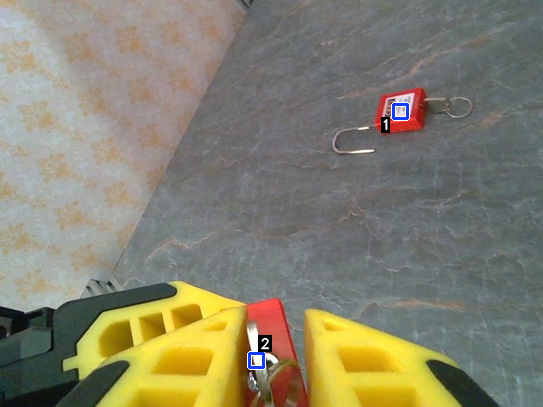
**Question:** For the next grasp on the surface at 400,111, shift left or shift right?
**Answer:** right

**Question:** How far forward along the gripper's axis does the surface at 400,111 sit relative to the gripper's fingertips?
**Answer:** 27.2cm

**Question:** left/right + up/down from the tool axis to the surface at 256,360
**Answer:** 0.5cm to the left and 0.1cm down

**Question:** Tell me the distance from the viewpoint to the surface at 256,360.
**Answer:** 8.5cm

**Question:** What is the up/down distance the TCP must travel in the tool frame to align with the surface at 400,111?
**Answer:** 0.7cm up

